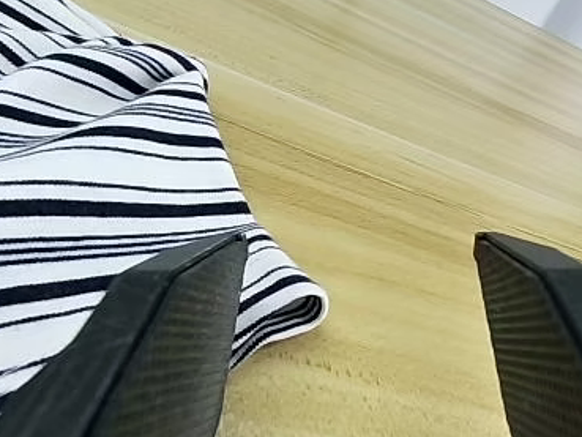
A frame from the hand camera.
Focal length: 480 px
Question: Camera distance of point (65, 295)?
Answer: 0.101 m

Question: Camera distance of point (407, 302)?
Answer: 0.135 m

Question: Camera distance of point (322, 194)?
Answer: 0.163 m

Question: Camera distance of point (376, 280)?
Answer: 0.138 m

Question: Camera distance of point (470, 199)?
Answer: 0.198 m

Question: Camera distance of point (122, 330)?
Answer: 0.065 m

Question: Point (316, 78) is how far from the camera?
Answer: 0.239 m

